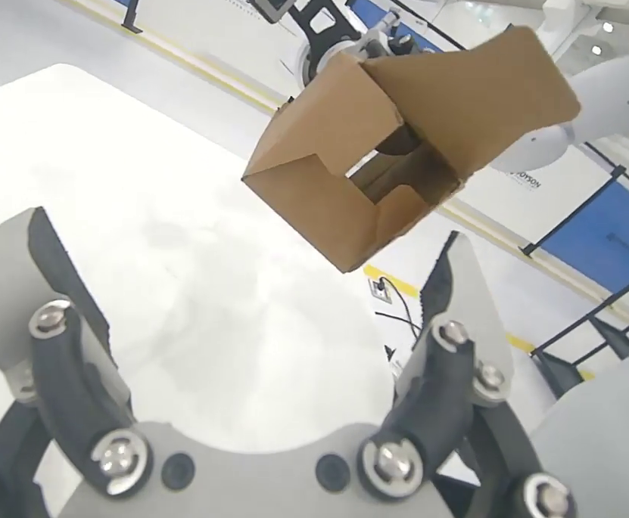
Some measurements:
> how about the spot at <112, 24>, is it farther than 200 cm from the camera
yes
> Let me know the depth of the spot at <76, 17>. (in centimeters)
210.9 cm from the camera.
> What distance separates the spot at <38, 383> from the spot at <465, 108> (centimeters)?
About 16.1 cm apart.
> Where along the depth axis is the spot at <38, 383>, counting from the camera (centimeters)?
Estimated at 5.9 cm.
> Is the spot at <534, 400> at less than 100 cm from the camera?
no
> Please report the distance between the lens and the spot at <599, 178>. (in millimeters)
About 3498 mm from the camera.
